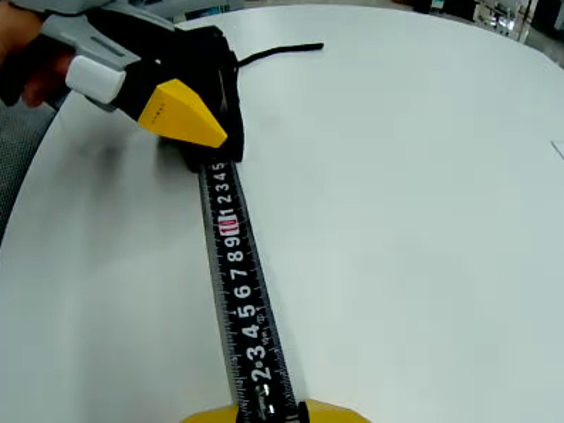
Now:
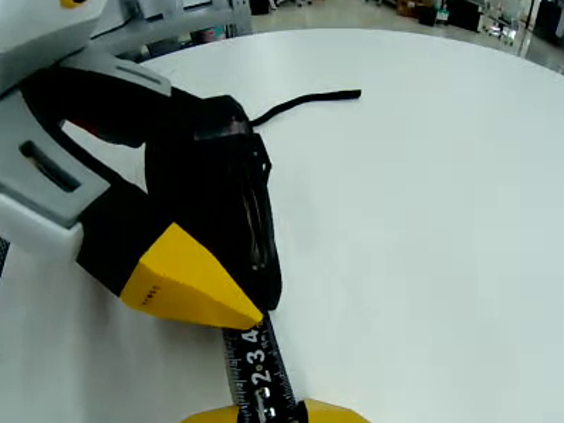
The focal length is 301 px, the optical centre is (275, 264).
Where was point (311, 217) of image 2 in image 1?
[276, 114]
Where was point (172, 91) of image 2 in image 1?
[175, 29]
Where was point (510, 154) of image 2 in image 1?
[454, 87]
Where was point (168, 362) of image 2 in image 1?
[163, 200]
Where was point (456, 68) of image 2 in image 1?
[420, 33]
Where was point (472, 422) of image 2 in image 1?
[410, 243]
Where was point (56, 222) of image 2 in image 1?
[112, 68]
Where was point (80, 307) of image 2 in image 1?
[96, 181]
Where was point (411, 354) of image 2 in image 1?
[349, 188]
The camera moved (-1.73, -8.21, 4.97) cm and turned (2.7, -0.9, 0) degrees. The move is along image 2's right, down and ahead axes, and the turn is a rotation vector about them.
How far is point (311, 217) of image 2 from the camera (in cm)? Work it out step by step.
Match in image 1: (276, 114)
Lens distortion: too large to triangulate
Depth by eye ≈ 17.5 cm
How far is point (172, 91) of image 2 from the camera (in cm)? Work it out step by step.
Match in image 1: (175, 29)
Lens distortion: too large to triangulate
Depth by eye ≈ 13.1 cm
